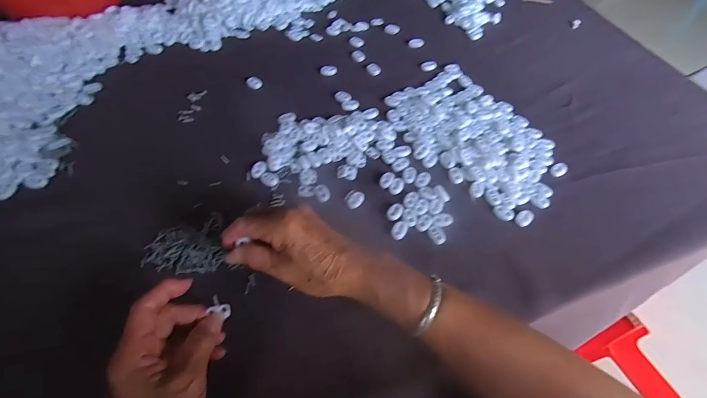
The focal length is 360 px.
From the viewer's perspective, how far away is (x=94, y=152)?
510 millimetres

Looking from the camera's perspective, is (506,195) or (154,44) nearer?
(506,195)

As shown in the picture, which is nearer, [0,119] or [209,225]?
[209,225]

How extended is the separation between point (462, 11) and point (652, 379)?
73.6 centimetres

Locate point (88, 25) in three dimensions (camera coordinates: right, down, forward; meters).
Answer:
(-0.406, -0.267, 0.556)

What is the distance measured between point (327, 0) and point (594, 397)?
2.291 ft

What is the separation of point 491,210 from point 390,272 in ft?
0.626

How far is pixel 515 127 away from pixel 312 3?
1.412ft

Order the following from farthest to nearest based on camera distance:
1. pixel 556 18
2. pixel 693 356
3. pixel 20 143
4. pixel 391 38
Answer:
pixel 693 356 → pixel 556 18 → pixel 391 38 → pixel 20 143

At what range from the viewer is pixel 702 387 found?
133.0 cm

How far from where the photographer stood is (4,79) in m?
0.459

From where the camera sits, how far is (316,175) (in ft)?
1.454

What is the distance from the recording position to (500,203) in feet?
1.418

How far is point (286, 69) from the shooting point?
559 millimetres

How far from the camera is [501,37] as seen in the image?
0.669 metres

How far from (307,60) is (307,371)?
44.3cm

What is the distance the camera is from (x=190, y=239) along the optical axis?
38.3 centimetres

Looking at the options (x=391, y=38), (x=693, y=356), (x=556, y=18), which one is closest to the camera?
(x=391, y=38)

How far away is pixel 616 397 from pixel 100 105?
0.647 m

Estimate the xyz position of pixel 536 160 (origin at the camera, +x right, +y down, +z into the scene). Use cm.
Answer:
(24.0, -5.0, 47.4)

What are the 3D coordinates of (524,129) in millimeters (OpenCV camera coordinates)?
(238, -96, 505)

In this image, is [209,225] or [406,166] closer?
[209,225]

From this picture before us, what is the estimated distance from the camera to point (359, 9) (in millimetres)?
671
